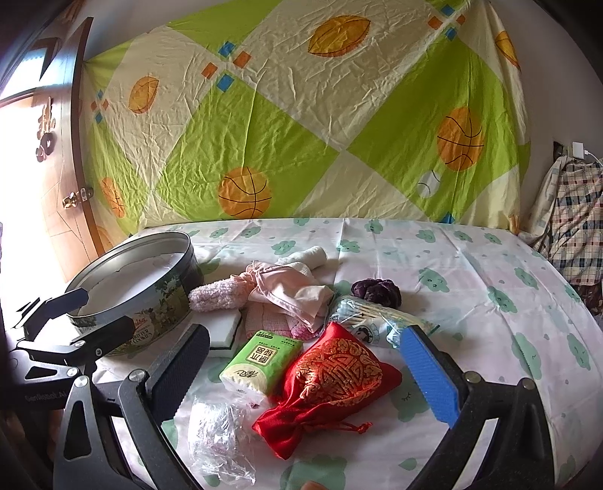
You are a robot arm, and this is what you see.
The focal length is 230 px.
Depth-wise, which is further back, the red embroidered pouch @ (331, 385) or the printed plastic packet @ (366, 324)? the printed plastic packet
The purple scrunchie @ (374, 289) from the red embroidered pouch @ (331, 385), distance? 13.1 cm
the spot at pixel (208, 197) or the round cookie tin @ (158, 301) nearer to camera the round cookie tin @ (158, 301)
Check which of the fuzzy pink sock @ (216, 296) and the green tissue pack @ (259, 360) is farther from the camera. the fuzzy pink sock
